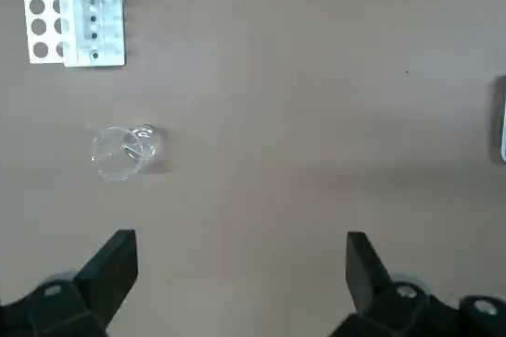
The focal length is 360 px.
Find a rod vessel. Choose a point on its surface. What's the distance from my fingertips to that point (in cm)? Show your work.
Where the fingertips would meet: pixel (243, 237), depth: about 15.6 cm
Rod vessel: pixel (124, 152), depth: about 61.9 cm
Forward = object depth - fingertip depth = 61.9 - 15.6 = 46.3 cm
Right of the fingertips: about -23.0 cm
Down from the fingertips: about 0.4 cm
Distance = sqrt(forward^2 + right^2 + down^2) = sqrt(46.3^2 + (-23.0)^2 + 0.4^2) = 51.7 cm
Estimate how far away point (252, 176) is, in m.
0.61
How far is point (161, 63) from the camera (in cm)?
60.6
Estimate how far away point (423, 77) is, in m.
0.59
